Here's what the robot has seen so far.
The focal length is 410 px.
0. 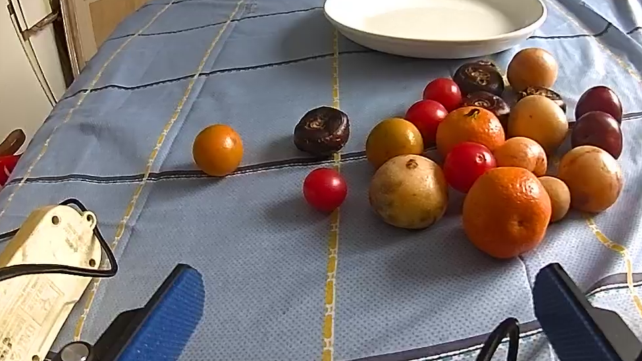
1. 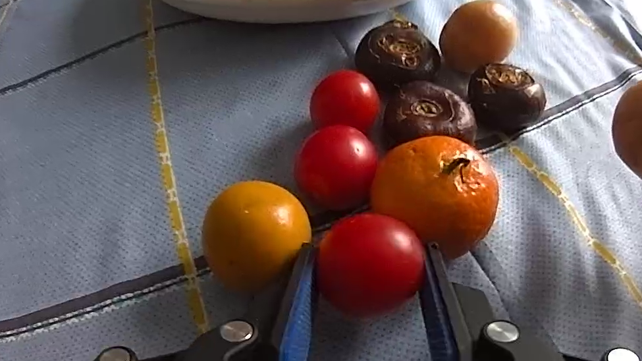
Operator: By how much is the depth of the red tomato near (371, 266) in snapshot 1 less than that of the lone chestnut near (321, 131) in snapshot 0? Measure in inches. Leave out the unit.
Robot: 7.2
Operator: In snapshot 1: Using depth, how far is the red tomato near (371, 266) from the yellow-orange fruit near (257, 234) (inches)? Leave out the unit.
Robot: 1.4
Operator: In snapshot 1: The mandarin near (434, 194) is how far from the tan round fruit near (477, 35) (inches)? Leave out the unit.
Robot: 4.2
